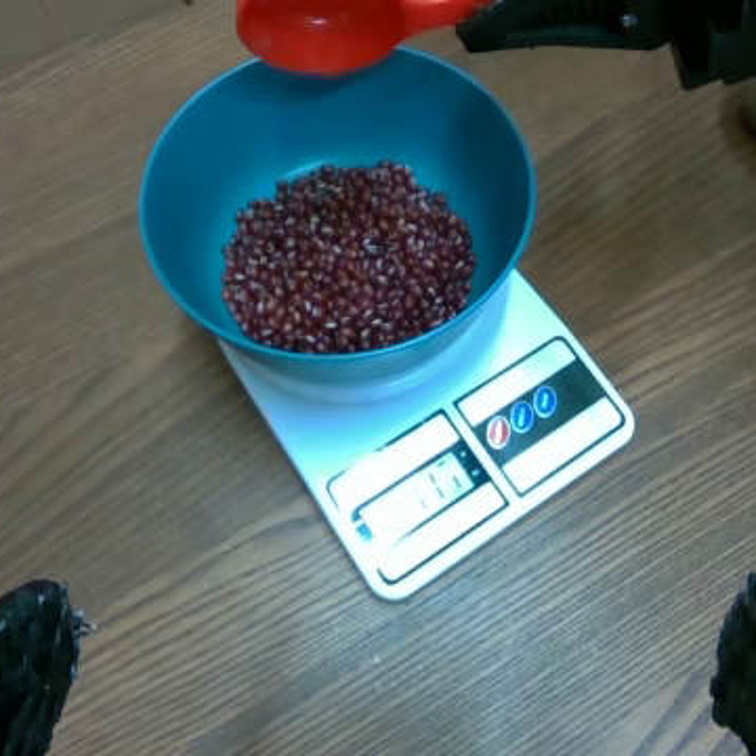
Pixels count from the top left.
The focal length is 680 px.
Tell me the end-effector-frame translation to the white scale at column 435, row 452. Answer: 1.4 cm right, then 10.3 cm down, then 20.8 cm forward
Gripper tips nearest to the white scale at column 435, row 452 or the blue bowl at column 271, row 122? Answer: the white scale
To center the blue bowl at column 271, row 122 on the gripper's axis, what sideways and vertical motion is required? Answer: 6.8 cm left, then 3.8 cm up
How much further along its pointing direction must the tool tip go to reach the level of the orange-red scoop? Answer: ~22.1 cm
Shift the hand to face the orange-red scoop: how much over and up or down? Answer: 3.0 cm left, then 7.5 cm up
